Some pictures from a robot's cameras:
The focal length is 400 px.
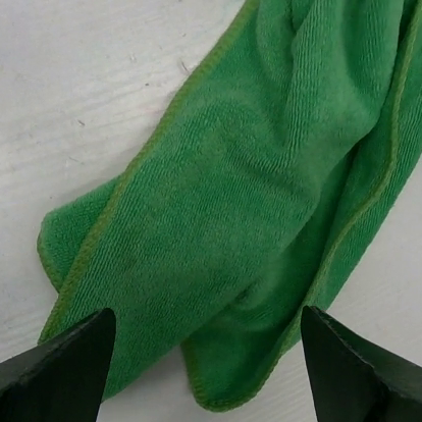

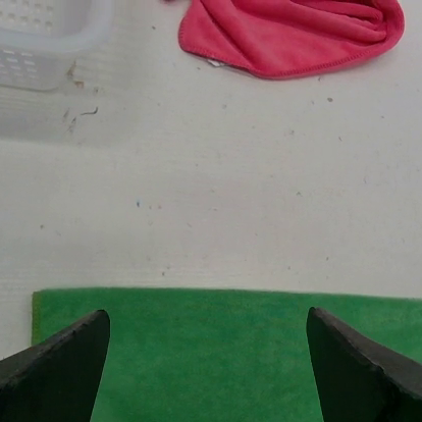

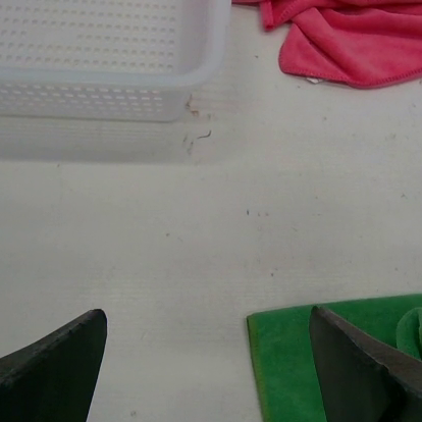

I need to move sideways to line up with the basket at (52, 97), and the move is 0.14 meters to the left.
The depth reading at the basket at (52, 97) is 0.33 meters.
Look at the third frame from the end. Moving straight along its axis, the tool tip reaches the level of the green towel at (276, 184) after 0.05 meters.
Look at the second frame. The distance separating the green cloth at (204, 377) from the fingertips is 0.19 meters.
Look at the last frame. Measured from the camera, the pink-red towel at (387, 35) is 0.44 meters away.
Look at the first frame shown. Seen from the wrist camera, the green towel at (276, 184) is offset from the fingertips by 0.03 meters to the right.
